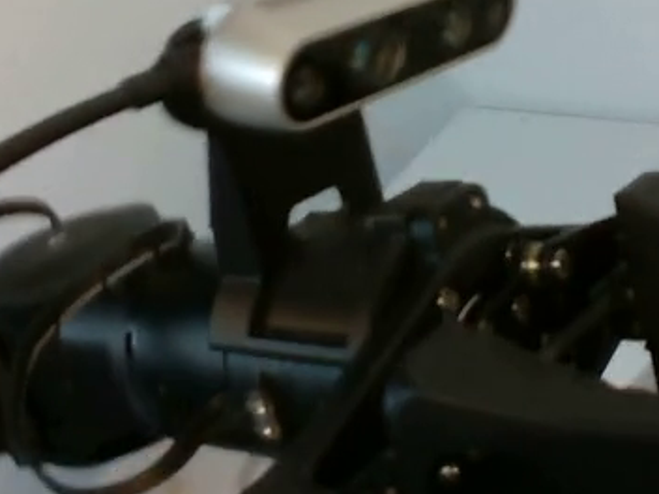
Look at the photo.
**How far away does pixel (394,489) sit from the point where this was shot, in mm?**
208 millimetres

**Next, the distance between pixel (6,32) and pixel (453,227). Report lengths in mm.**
837 millimetres

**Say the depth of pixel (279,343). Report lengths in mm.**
218 millimetres

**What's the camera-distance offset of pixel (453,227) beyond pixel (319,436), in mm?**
44 millimetres

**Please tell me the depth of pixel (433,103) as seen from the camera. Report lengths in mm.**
1151 millimetres

